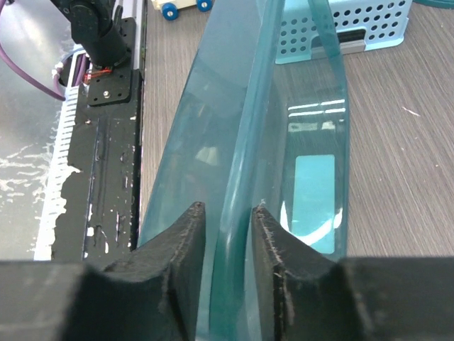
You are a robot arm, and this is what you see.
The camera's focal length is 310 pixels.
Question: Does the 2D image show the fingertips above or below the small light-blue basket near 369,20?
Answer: In the 2D image, the fingertips are below the small light-blue basket near 369,20.

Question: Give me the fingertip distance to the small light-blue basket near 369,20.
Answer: About 41.6 cm from the small light-blue basket near 369,20.

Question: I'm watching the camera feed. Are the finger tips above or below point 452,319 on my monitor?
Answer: In the image, the finger tips are above point 452,319.

